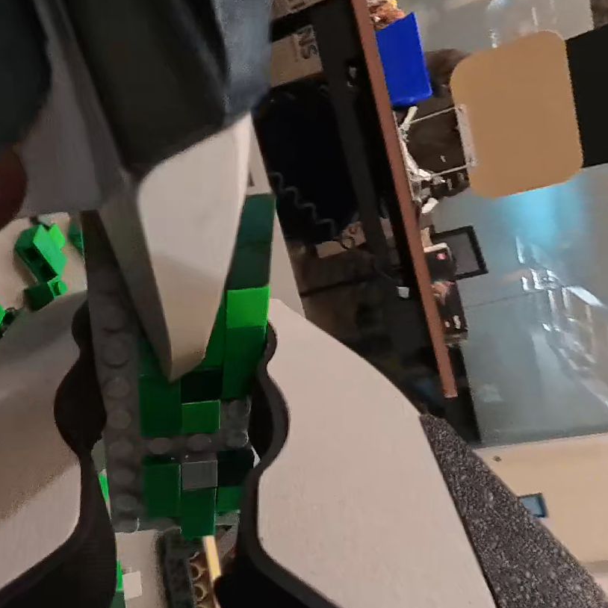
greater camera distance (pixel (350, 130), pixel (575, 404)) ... pixel (575, 404)
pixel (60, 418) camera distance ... 85 millimetres
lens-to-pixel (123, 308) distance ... 100 millimetres
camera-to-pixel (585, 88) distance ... 1549 millimetres
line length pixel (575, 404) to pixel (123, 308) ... 4331 millimetres
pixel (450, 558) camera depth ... 74 millimetres
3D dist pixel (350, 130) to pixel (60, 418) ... 1639 millimetres
